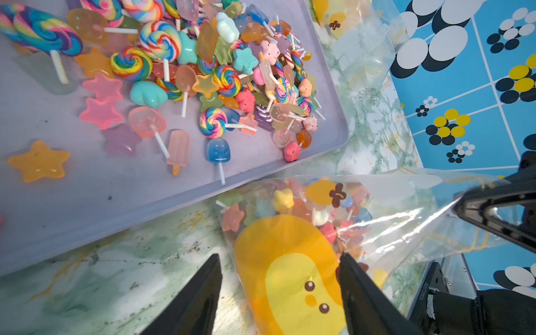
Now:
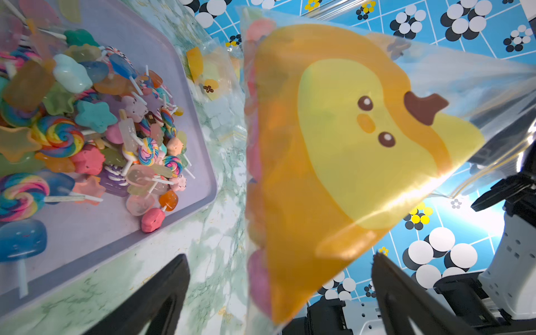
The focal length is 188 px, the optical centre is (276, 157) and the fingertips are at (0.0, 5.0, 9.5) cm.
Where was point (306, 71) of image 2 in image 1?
out of view
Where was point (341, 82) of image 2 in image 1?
out of view
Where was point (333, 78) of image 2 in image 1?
out of view
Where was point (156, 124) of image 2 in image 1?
[287, 65]
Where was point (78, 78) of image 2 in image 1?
[231, 29]
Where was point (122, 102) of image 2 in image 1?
[260, 45]
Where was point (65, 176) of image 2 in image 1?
[235, 112]
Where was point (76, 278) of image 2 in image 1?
[247, 180]
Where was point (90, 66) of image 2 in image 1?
[236, 19]
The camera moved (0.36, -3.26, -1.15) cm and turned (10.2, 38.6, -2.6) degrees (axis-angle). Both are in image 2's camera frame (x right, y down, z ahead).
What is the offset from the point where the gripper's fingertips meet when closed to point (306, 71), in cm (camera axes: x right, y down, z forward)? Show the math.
Match in image 1: out of view, so can't triangulate
Estimated depth ≈ 10.1 cm
Right of the camera ≈ 1.6 cm
Down from the camera ≈ -4.3 cm
From the fingertips = (right, down, depth) - fingertips = (1.6, -4.3, 10.1) - (0.0, 5.0, 9.5) = (1.6, -9.3, 0.6) cm
Would the fingertips close on that exact spot? no
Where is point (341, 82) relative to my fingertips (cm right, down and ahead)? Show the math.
Match in image 1: out of view, so can't triangulate
Estimated depth ≈ 10.1 cm
Right of the camera ≈ 3.4 cm
Down from the camera ≈ -3.8 cm
From the fingertips = (right, down, depth) - fingertips = (3.4, -3.8, 10.1) - (0.0, 5.0, 9.5) = (3.4, -8.8, 0.6) cm
Would the fingertips close on that exact spot? no
